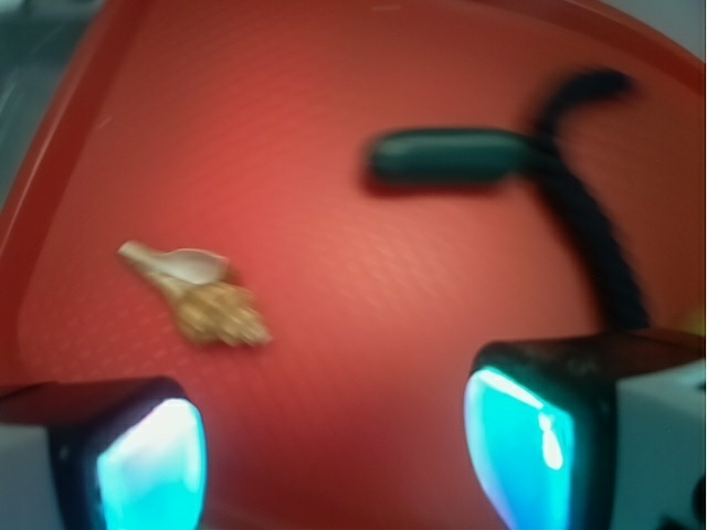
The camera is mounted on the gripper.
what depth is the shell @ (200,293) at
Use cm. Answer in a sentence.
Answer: From the lens, the shell @ (200,293) is about 15.4 centimetres away.
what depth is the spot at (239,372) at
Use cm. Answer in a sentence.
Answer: From the lens, the spot at (239,372) is about 15.6 centimetres away.
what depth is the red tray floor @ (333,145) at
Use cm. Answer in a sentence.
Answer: From the lens, the red tray floor @ (333,145) is about 17.3 centimetres away.
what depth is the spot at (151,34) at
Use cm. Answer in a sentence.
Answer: From the lens, the spot at (151,34) is about 18.2 centimetres away.
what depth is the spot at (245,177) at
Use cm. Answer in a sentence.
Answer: From the lens, the spot at (245,177) is about 17.0 centimetres away.
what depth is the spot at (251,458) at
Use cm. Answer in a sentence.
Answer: From the lens, the spot at (251,458) is about 14.9 centimetres away.
